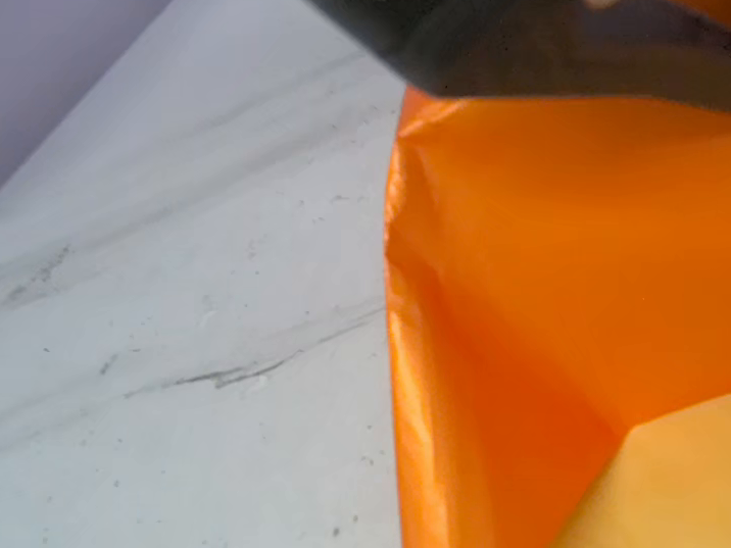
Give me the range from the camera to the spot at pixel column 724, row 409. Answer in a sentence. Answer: Relative to the camera, the spot at pixel column 724, row 409 sits at a depth of 144 millimeters.
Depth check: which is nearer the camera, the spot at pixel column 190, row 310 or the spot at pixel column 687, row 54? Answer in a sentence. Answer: Measured from the camera, the closer of the spot at pixel column 190, row 310 and the spot at pixel column 687, row 54 is the spot at pixel column 687, row 54.
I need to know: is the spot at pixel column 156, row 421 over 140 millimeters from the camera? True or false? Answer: true
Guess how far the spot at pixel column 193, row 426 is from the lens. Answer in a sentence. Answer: Looking through the camera, the spot at pixel column 193, row 426 is about 244 millimeters away.
